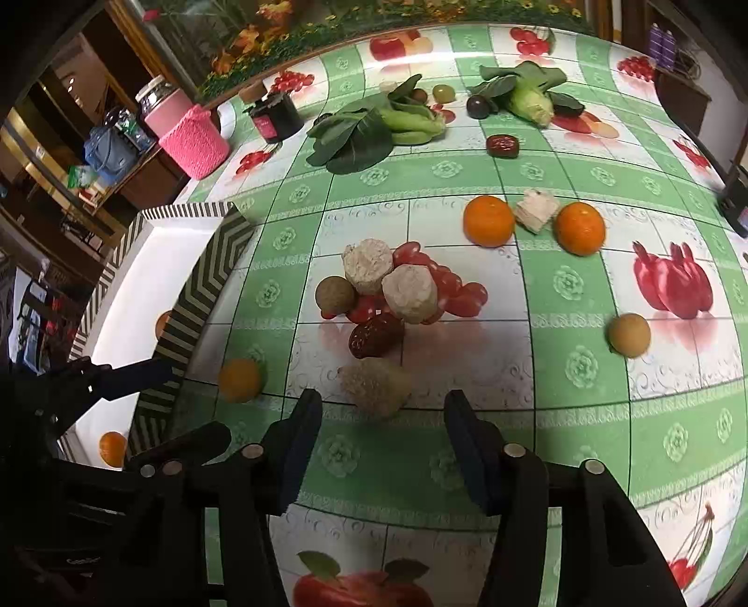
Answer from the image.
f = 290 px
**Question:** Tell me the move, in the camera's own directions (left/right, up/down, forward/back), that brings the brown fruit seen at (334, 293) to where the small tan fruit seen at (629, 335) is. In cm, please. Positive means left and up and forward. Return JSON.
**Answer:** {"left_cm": -14.7, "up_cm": -2.2, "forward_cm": -5.2}

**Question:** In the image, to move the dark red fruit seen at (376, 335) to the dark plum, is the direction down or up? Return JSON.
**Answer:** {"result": "up"}

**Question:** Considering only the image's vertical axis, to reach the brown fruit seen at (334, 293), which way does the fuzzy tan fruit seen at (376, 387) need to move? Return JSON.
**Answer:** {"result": "up"}

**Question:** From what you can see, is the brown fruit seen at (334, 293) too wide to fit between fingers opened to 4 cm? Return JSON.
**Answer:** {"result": false}

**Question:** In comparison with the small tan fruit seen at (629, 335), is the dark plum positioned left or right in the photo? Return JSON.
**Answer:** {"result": "left"}

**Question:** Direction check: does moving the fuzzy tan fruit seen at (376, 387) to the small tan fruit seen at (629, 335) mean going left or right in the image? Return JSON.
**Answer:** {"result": "right"}

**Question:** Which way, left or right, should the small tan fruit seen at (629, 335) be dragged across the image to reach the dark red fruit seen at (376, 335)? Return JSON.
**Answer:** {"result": "left"}

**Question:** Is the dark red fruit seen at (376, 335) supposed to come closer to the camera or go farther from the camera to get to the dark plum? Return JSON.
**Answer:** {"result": "farther"}

